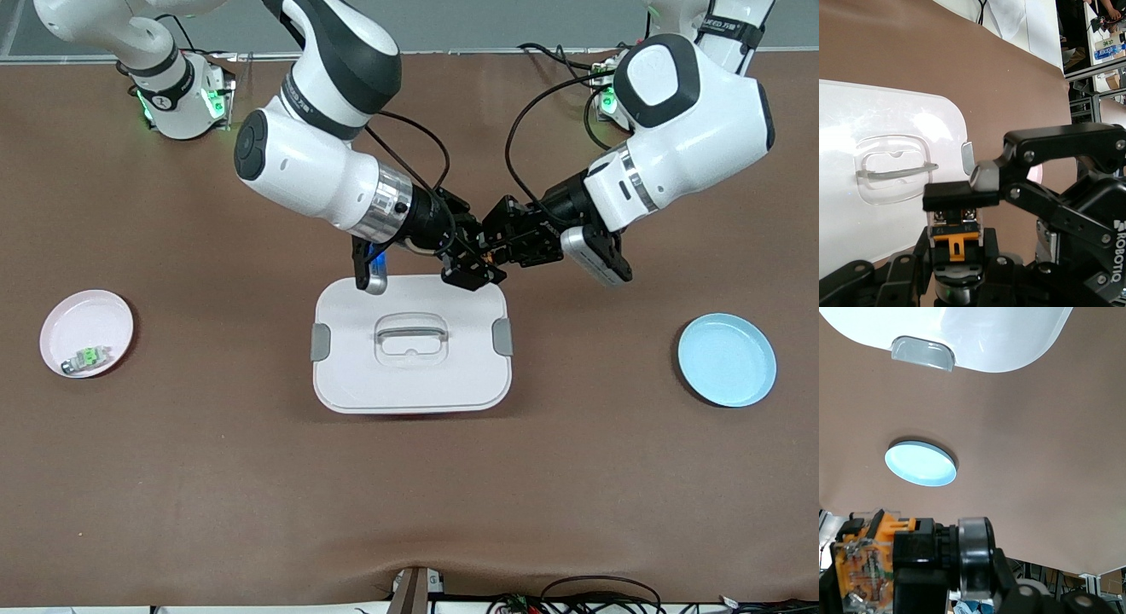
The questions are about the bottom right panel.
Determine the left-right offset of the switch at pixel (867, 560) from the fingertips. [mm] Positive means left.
+20

